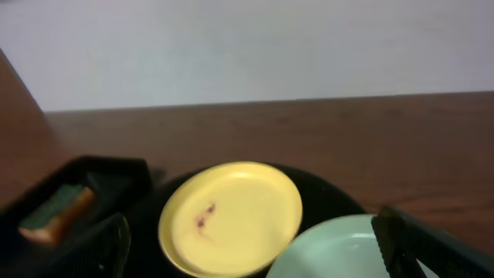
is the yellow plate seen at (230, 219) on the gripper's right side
No.

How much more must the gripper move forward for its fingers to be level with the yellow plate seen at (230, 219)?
0.189 metres.

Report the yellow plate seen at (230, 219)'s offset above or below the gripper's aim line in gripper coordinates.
Down: 0.168 metres.

